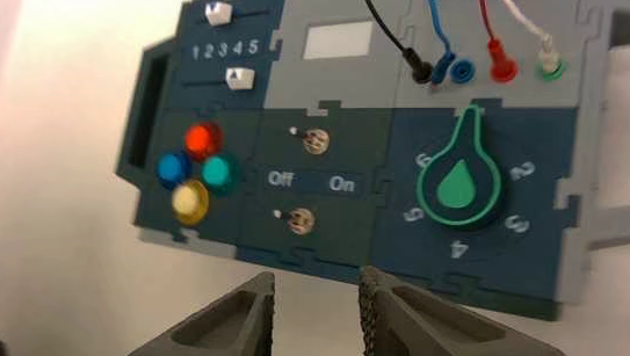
Input: the camera and the red plug near (x=502, y=64) less than 40 centimetres apart?
Output: Yes
Input: the camera and the surface at (x=357, y=50) less than 10 centimetres apart?
Output: No
Input: the camera and the surface at (x=164, y=295) less than 70 centimetres apart?
Output: Yes
Input: the camera and the surface at (x=153, y=24) less than 20 centimetres apart?
Output: No
